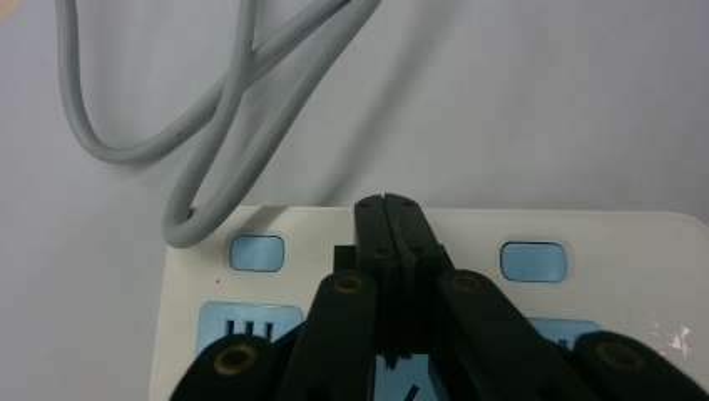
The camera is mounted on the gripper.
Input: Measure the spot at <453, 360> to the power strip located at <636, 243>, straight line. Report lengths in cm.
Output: 7.4
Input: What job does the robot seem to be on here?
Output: Possibly pressing a power strip switch or handling it; not clear from one frame.
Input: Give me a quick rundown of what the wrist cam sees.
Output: A black gripper with its fingers together is over a white power strip with light blue buttons and sockets. A looped grey cable lies at the upper left, partly over the strip's corner. The surface underneath is plain and pale.
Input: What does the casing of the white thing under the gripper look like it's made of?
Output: It looks like hard plastic.
